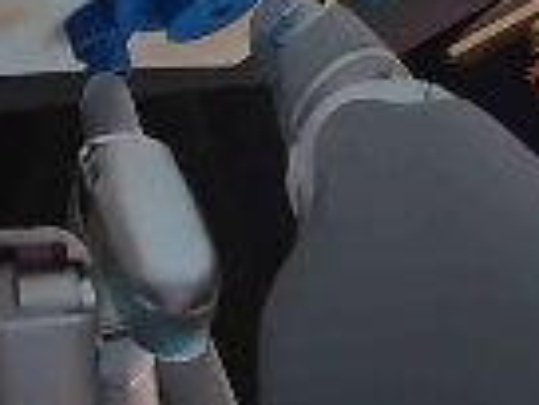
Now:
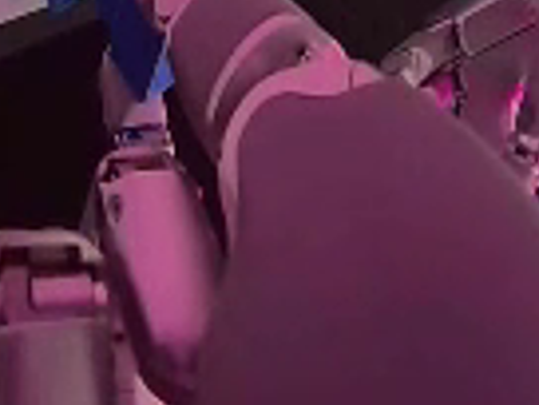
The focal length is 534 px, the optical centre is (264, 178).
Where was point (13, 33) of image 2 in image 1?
[25, 88]
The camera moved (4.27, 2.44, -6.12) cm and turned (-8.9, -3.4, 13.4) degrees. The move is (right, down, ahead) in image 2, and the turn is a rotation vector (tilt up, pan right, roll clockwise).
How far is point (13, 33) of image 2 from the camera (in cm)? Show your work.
Match in image 1: (25, 88)
Lens distortion: too large to triangulate
Depth ≈ 28.3 cm
